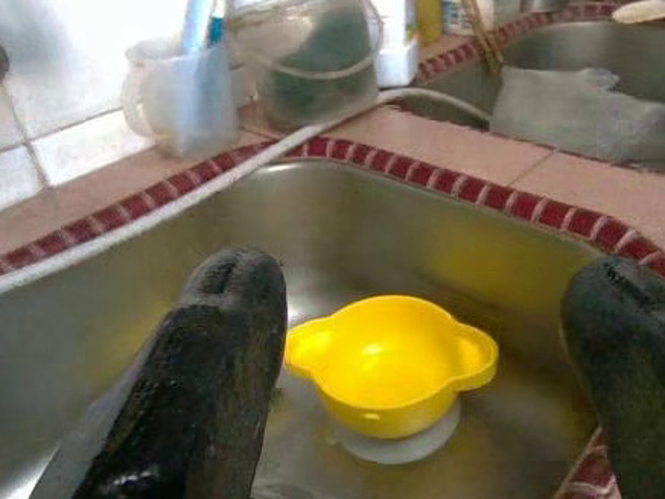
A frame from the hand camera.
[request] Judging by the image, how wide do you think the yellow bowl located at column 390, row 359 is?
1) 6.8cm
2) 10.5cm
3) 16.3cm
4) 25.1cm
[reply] 2)
